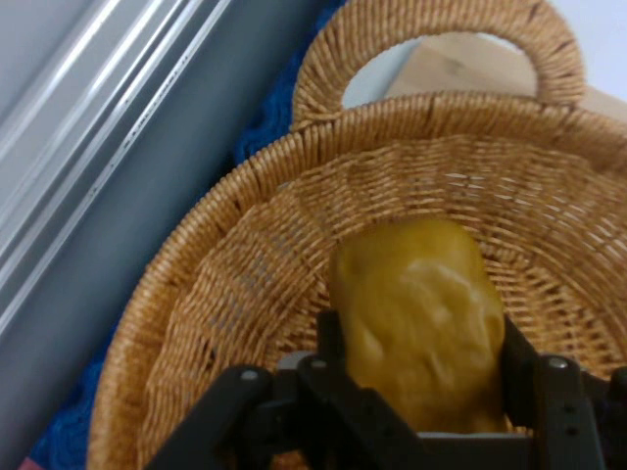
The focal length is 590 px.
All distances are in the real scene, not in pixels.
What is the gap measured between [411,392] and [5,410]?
241mm

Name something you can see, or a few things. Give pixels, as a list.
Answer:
- yellow vegetable (422,303)

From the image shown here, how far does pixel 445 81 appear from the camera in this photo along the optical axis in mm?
348

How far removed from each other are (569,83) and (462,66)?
0.12m

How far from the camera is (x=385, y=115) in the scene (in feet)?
0.83

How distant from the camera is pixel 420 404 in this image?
149 millimetres

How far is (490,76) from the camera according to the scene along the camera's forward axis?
34.6 cm

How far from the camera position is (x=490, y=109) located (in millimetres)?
249

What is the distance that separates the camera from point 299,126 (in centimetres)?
25.3

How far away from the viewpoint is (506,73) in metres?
0.34

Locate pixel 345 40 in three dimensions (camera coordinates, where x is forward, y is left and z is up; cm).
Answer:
(23.6, -1.2, 7.7)

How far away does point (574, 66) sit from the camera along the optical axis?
0.772 feet

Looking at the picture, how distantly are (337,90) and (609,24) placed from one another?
0.21 m

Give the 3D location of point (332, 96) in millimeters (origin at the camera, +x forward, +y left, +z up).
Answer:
(249, -8, 58)
